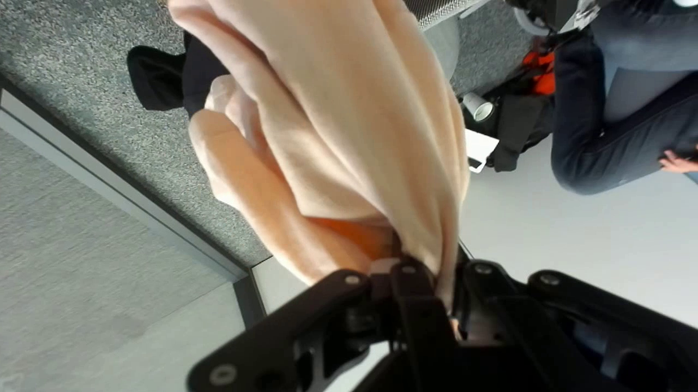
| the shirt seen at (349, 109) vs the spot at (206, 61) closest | the shirt seen at (349, 109) |
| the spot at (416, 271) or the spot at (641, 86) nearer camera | the spot at (416, 271) |
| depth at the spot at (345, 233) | 0.155 m |
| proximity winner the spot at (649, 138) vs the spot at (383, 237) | the spot at (383, 237) |
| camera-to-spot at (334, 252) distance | 0.154 m |
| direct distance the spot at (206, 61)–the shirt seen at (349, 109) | 0.268 m |
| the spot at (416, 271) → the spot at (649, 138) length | 1.079 m |
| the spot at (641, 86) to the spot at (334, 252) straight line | 1.068 m |
